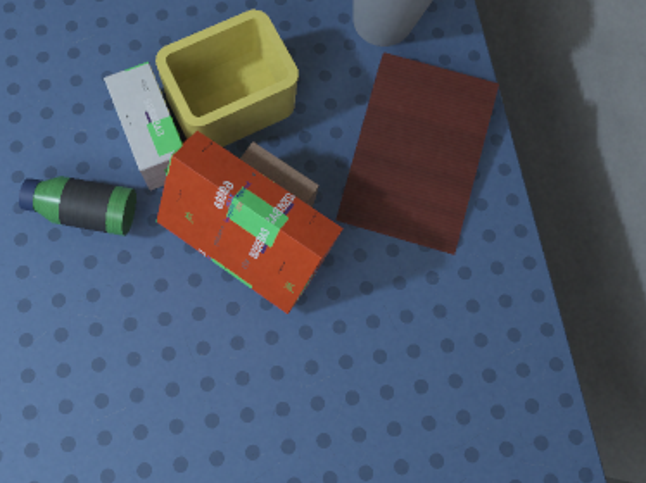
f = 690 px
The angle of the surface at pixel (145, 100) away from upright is 90°.
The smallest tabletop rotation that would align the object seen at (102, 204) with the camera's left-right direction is 9°.
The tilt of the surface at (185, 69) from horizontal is 89°.
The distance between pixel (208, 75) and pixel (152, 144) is 12 cm.
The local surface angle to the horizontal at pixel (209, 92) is 0°.
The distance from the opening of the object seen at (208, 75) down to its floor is 6 cm.
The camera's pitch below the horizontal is 77°.
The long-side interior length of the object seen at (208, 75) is 10 cm.
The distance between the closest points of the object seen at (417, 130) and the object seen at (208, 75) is 7 cm.
